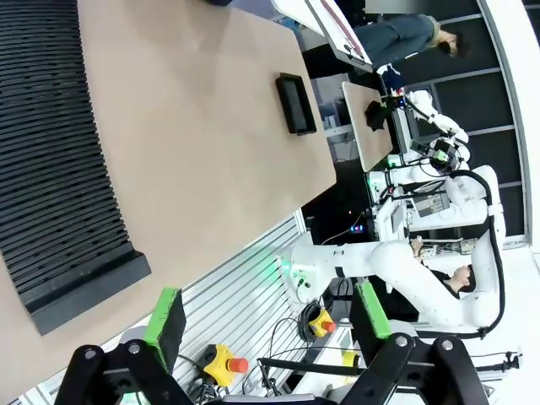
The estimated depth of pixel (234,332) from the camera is 77.5 cm.
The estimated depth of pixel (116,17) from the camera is 41.1 cm.
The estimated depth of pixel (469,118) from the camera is 378.6 cm.
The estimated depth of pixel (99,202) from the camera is 35.9 cm.
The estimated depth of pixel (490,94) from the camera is 345.5 cm.
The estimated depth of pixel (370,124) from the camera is 208.8 cm.
